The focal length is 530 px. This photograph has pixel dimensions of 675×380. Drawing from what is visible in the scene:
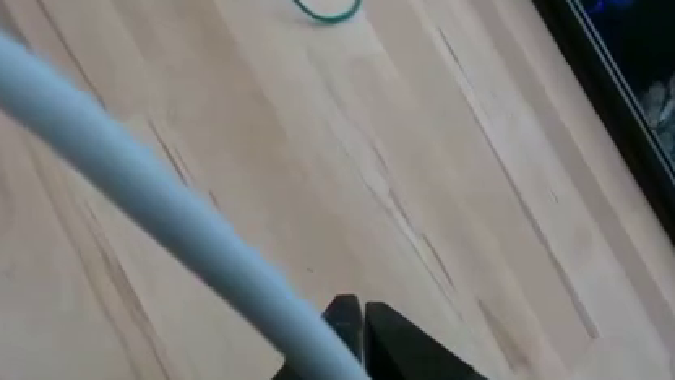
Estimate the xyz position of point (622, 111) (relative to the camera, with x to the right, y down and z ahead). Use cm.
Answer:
(20.4, -5.6, 39.0)

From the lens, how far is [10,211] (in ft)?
0.509

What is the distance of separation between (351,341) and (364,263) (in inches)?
5.66

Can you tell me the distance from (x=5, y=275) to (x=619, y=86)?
0.397 m

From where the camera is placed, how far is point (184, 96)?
20.6cm

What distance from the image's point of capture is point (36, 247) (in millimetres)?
155

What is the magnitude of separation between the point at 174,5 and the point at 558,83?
0.909 feet

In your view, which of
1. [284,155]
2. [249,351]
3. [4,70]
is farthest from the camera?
[284,155]

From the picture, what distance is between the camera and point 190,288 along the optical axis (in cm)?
17.7

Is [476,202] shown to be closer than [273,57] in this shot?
No

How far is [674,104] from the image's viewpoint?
2.409 metres

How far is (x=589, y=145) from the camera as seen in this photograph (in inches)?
14.74

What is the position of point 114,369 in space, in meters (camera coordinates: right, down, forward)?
(-0.068, 0.055, 0.154)

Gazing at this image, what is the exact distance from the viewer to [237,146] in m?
0.211

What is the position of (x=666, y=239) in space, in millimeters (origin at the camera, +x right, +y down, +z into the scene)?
(237, 36, 387)

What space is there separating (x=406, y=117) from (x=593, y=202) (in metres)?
0.156

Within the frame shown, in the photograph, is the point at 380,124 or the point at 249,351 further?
the point at 380,124

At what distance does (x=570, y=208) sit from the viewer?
1.085ft

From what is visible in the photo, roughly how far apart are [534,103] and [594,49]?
0.260ft

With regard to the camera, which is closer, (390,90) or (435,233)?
(435,233)

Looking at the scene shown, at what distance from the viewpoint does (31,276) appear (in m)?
0.151

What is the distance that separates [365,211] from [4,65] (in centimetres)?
19.7

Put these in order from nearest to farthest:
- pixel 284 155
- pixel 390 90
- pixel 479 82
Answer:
pixel 284 155 < pixel 390 90 < pixel 479 82
